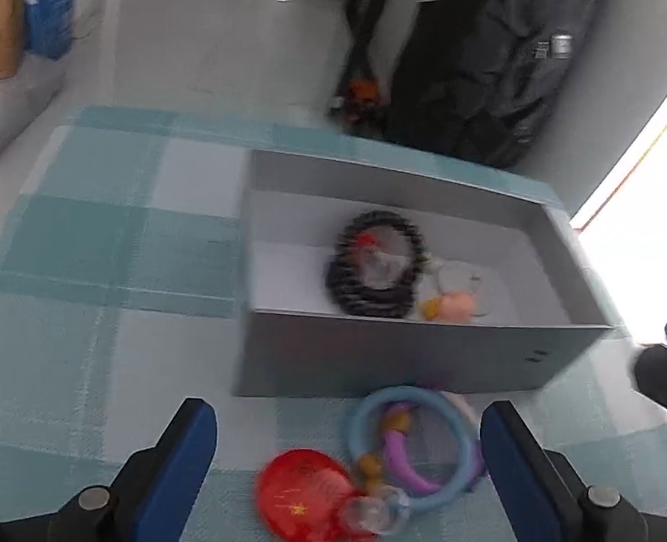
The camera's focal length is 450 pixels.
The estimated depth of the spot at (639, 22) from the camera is 37 cm.
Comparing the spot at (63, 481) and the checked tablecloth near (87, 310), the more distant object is the checked tablecloth near (87, 310).
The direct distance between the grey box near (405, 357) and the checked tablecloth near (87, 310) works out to 15 cm.
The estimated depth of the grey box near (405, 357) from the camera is 18 cm.
